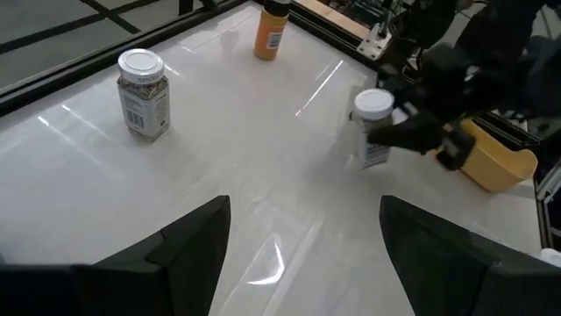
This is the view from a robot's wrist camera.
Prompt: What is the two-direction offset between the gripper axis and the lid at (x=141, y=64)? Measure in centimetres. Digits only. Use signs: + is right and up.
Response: (-16.1, 4.9)

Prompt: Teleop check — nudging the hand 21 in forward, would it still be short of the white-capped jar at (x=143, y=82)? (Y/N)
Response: N.

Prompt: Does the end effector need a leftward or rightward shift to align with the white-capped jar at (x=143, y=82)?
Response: left

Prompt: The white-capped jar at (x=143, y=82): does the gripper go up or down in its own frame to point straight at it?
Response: up

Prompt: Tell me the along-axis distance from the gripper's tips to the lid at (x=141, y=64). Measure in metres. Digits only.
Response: 0.220

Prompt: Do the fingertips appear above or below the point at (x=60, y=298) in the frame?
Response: Above.

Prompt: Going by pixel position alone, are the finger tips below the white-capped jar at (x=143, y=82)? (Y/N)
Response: Y.

